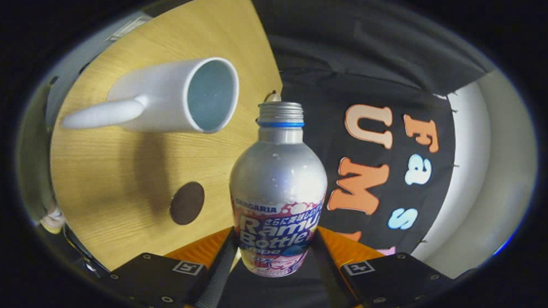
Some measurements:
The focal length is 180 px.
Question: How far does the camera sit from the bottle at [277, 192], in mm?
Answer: ~94mm

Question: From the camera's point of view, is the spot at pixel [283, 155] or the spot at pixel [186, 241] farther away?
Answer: the spot at pixel [186, 241]

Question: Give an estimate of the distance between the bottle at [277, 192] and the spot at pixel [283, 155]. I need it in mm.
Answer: ~24mm

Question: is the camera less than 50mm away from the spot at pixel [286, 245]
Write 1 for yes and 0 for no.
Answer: 0

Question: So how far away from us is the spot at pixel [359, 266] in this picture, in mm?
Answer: ~67mm

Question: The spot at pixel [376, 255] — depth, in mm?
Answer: ~78mm

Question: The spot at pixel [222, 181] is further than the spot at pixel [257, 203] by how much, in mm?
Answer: ~320mm

